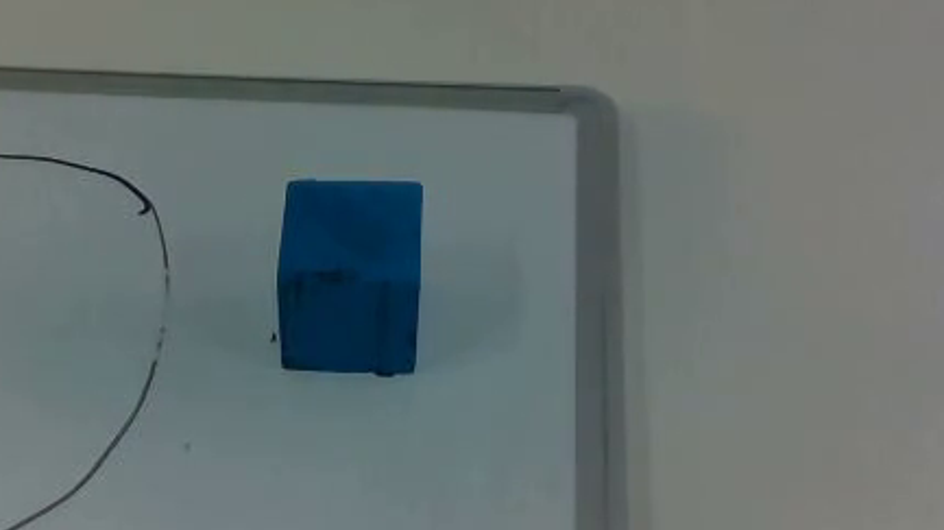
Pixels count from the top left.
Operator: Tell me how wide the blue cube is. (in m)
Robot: 0.047
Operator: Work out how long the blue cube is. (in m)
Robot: 0.067
